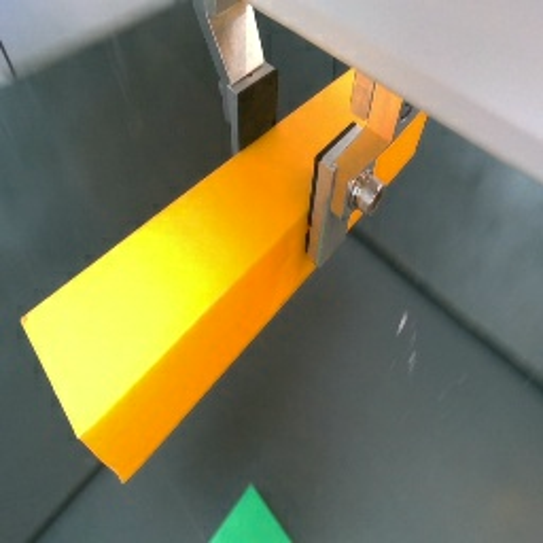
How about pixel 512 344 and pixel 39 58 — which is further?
pixel 512 344

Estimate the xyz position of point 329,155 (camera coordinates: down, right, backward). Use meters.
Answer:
(-0.032, 0.024, -0.121)

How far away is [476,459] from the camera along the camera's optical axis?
26.1 cm

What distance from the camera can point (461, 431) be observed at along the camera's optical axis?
0.27 m

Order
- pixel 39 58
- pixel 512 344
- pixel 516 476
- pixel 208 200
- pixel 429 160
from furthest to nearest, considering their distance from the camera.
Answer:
pixel 429 160 > pixel 512 344 > pixel 516 476 > pixel 39 58 > pixel 208 200

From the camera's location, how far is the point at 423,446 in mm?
266

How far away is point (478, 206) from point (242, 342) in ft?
0.90

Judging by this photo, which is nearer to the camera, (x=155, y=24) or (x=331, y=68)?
(x=155, y=24)

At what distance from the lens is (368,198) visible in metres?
0.12

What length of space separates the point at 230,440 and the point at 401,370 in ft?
0.52

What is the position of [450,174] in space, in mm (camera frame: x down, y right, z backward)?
(-71, 178, -317)

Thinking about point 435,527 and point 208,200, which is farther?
point 435,527

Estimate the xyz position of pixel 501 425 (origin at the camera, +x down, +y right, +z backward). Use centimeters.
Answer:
(9.4, 19.6, -27.3)

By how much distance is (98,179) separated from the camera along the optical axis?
25.4 cm

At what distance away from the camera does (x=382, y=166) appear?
184 mm

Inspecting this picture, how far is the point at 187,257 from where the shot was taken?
4.87 inches

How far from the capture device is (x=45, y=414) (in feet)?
0.78

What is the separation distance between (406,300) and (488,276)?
73mm

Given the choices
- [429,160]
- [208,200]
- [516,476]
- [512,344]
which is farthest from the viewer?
[429,160]

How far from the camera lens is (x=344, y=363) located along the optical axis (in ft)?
0.99

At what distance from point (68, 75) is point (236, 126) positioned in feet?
0.56

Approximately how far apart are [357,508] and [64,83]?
1.045 ft

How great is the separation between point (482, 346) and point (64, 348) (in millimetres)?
337
